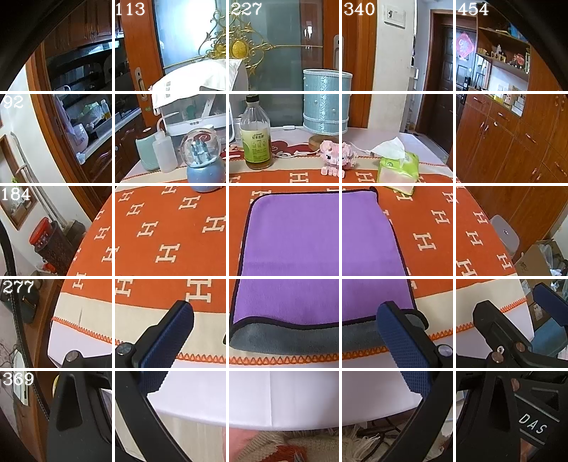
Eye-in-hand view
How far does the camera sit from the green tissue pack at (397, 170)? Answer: 45.3 centimeters
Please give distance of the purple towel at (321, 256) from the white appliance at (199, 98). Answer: 61.0 centimeters
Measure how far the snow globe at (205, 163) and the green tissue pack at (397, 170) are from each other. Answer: 45.4 centimeters
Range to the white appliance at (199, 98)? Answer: 55.3 centimeters
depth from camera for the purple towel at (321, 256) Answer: 37.2 centimeters
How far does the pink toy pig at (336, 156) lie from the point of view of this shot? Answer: 49.3 centimeters
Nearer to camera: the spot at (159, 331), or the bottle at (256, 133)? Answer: The spot at (159, 331)
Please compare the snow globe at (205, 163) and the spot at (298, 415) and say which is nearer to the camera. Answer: The spot at (298, 415)
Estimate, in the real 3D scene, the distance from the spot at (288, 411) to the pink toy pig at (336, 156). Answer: 52.0 centimeters
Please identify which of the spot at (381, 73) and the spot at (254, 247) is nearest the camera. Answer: The spot at (254, 247)
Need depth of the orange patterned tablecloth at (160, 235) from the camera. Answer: 42.6 centimeters
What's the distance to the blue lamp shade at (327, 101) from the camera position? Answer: 48.5 centimeters
